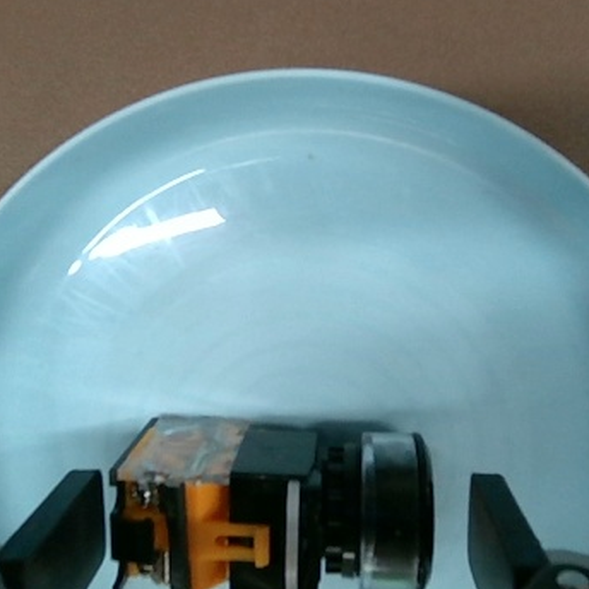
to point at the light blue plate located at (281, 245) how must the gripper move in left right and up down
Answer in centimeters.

0.0 centimeters to the left, 6.7 centimeters up.

